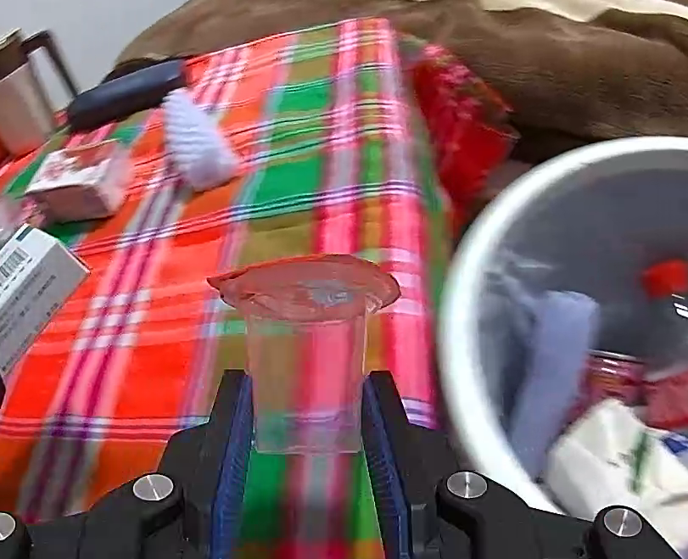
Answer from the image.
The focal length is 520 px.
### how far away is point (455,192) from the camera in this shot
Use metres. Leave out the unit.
0.472

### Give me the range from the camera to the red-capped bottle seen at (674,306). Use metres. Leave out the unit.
0.262

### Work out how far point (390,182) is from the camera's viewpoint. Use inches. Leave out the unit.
11.5

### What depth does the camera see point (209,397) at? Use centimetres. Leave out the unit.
22.6

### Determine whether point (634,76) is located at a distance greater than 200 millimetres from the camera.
Yes

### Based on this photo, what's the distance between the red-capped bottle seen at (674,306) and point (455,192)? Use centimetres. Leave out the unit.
24.8

